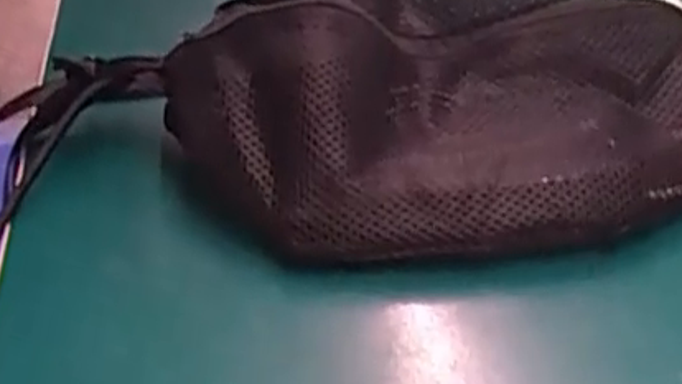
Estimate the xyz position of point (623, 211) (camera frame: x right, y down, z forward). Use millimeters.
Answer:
(120, 8, 382)

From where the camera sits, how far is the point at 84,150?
492 mm

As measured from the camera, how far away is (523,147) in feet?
1.279

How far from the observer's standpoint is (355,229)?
1.259ft

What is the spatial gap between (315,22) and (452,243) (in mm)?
119

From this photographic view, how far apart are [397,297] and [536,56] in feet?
0.425

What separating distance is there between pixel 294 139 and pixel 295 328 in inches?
3.13

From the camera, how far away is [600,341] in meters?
0.335

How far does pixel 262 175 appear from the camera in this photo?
39.7cm

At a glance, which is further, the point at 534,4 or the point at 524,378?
the point at 534,4

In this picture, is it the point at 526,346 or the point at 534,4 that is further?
the point at 534,4

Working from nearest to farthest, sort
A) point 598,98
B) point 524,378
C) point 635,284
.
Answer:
1. point 524,378
2. point 635,284
3. point 598,98

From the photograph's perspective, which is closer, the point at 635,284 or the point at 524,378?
the point at 524,378

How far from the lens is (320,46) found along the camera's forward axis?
41.5 centimetres

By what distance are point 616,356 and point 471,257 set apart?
0.077 metres

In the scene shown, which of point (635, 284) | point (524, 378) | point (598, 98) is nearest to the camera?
point (524, 378)

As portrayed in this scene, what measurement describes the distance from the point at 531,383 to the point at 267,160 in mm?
147

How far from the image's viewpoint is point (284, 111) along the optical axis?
401 millimetres

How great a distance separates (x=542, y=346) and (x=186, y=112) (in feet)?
0.694

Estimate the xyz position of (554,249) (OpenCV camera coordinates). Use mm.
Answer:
(89, 24, 379)

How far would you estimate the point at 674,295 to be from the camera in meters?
0.349

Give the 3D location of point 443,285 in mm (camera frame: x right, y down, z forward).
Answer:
(43, 39, 380)

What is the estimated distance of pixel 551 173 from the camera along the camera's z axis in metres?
0.377
